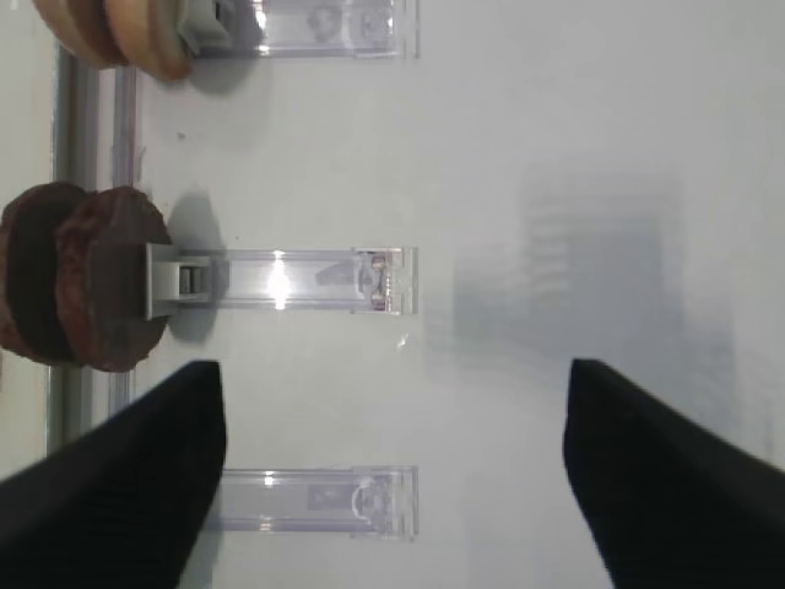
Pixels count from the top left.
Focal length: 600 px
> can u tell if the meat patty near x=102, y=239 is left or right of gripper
Left
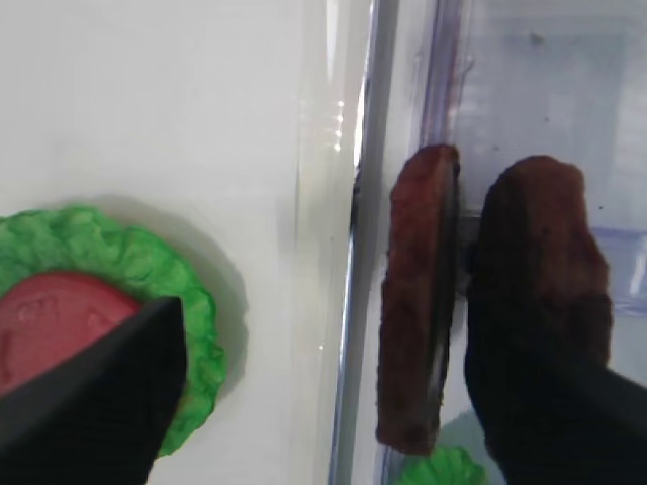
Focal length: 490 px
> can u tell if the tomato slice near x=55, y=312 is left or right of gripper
Left
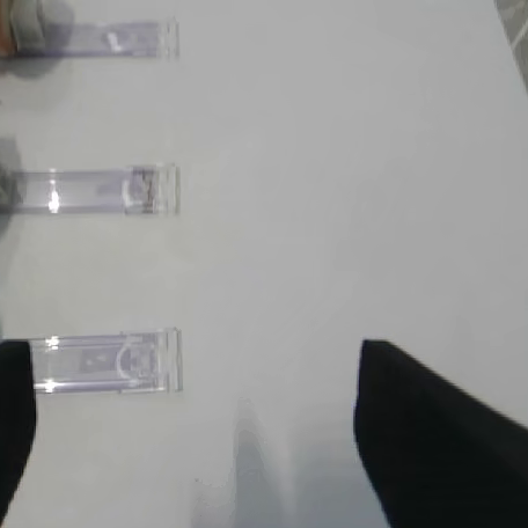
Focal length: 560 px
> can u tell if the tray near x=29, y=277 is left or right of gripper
Left
